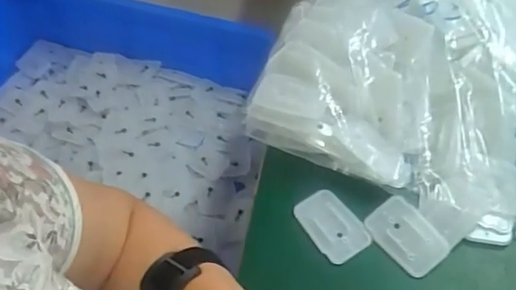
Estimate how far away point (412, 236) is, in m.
0.461
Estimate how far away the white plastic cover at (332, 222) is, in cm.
48.0
